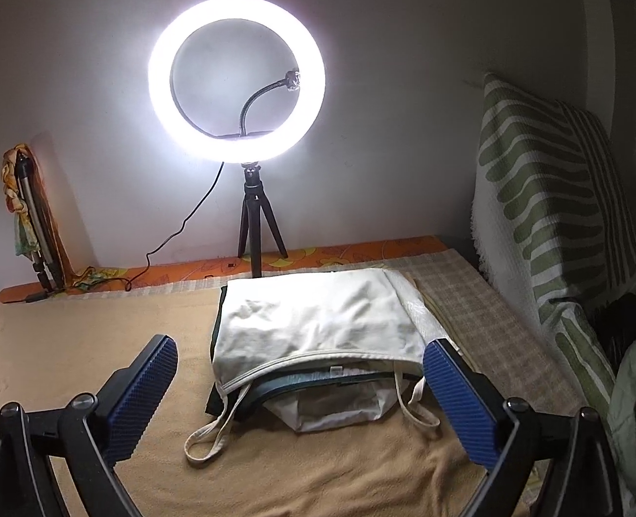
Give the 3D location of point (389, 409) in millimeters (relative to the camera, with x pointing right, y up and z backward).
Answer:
(86, -175, -315)

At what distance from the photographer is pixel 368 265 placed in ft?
2.01

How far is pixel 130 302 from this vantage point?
443mm

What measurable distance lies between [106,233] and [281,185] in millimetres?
420

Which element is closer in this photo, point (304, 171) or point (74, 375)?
point (74, 375)

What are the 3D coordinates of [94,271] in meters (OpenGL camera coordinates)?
(-0.511, -0.033, -0.556)

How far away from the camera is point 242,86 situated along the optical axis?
1.588ft

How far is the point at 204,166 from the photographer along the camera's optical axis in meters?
0.58

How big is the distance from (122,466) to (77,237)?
1.817 feet

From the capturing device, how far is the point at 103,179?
1.686 feet

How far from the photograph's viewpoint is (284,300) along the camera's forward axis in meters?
0.39

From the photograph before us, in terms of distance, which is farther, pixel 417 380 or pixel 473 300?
pixel 473 300

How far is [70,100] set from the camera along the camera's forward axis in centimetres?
40.1

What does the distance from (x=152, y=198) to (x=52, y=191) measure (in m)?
0.26

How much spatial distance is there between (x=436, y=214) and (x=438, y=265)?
197 mm

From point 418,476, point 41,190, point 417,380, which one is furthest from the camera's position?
point 41,190

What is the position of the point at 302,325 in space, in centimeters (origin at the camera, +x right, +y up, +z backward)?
(-1.8, -8.1, -35.7)

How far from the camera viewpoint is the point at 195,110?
484 mm

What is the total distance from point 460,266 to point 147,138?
70.8cm

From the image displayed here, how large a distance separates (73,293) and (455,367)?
687 millimetres

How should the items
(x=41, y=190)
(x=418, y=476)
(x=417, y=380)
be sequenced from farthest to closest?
(x=41, y=190) → (x=417, y=380) → (x=418, y=476)

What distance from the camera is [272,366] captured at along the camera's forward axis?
0.31 metres

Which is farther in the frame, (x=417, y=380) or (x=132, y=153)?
(x=132, y=153)
